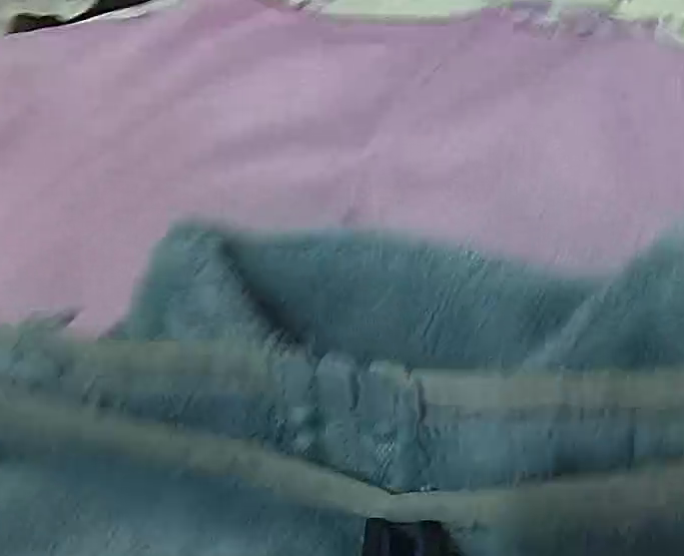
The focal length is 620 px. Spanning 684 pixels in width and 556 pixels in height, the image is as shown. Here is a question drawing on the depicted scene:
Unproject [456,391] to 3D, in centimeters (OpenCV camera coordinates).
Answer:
(2.2, 2.1, 11.4)

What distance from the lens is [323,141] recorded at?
0.192m

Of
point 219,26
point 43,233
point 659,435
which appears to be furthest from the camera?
point 219,26

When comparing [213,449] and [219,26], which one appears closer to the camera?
[213,449]

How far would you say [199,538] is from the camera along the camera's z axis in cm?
10.4

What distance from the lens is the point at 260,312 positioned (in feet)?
0.454

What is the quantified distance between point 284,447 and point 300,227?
0.238 feet

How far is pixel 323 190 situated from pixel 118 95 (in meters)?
0.138

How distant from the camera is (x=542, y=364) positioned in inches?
4.58

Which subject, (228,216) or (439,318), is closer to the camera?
(439,318)

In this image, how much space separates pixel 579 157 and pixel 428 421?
8.7 cm

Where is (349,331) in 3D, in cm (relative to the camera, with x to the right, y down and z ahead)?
(0.2, 1.2, 13.6)

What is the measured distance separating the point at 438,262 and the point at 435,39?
0.110 metres

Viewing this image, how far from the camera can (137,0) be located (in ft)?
1.403

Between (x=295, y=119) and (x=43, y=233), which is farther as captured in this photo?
(x=43, y=233)

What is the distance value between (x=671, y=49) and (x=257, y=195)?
0.456 feet

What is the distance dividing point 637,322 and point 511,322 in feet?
0.092

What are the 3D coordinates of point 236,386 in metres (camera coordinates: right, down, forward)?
(-0.021, 0.021, 0.121)

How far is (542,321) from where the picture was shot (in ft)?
0.412

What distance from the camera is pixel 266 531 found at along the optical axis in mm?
104

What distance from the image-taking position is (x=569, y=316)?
0.123m

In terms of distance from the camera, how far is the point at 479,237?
14.8 centimetres

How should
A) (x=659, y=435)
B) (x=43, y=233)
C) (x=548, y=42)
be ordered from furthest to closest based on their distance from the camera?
1. (x=43, y=233)
2. (x=548, y=42)
3. (x=659, y=435)
